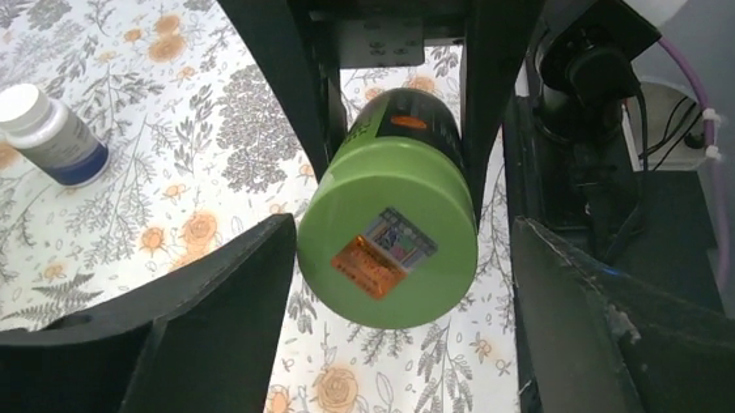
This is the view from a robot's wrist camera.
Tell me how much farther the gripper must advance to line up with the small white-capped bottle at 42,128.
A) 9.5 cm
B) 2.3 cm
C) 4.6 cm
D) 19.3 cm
D
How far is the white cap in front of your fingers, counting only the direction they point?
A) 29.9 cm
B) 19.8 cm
B
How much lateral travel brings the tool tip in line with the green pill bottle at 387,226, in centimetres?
0.4 cm left
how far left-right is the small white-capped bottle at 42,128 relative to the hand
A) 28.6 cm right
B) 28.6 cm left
B
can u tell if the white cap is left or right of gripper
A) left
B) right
A
